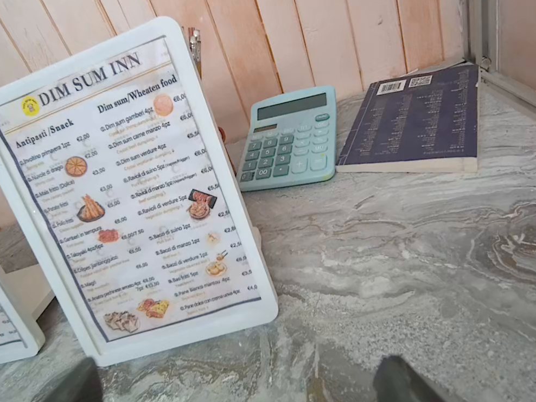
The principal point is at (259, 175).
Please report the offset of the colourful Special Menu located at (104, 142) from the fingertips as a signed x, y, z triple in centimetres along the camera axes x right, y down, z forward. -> (-10.5, -7.0, 17.7)
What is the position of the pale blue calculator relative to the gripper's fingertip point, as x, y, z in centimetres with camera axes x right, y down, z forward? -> (5.9, -8.6, 36.0)
